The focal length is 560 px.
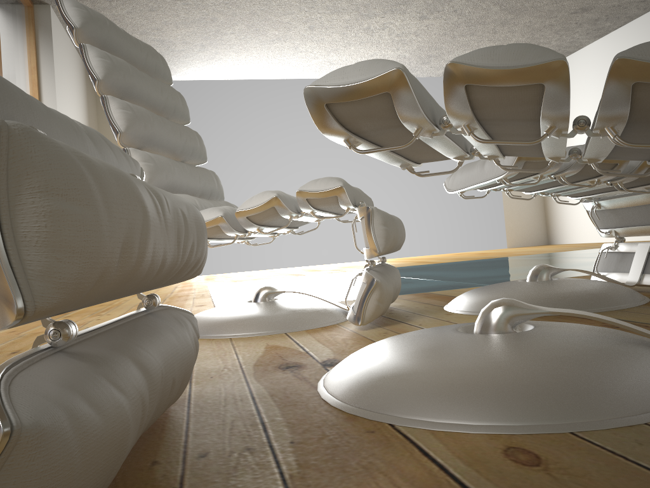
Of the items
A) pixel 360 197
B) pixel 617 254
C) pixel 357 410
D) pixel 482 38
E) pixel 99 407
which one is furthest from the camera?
pixel 482 38

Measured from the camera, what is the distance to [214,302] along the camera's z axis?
2593 mm

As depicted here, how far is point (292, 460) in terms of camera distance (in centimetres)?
56

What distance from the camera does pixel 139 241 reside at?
0.44 m

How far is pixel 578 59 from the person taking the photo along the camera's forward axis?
7163 millimetres

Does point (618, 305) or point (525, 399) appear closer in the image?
point (525, 399)

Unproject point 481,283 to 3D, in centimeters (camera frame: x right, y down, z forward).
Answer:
(68, 24, 246)

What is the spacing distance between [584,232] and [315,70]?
4034 mm

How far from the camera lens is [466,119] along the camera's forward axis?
0.66 m

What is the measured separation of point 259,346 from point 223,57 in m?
5.63

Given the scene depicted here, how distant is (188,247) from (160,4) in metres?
4.86

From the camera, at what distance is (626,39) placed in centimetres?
637

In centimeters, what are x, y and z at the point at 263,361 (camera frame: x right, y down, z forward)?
(-12, 26, 109)

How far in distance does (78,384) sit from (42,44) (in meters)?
5.11

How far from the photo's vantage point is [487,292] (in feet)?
5.13

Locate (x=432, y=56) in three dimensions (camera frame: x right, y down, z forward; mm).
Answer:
(1325, -2094, 6929)

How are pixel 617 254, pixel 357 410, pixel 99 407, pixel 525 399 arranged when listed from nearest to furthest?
pixel 99 407 < pixel 525 399 < pixel 357 410 < pixel 617 254

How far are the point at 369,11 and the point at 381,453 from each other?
17.7 ft

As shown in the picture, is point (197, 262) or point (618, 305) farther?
point (618, 305)

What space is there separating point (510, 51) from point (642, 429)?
41 cm

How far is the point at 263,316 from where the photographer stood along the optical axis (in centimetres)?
149

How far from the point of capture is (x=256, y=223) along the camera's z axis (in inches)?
58.4

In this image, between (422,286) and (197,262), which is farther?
(422,286)
